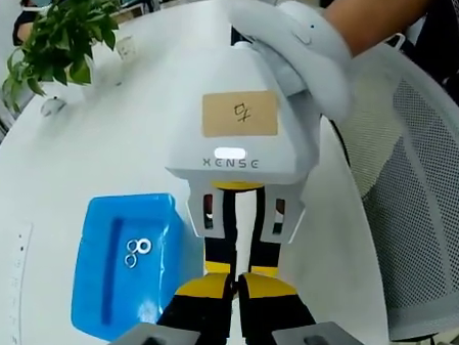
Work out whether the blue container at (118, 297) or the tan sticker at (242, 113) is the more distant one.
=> The blue container is deeper.
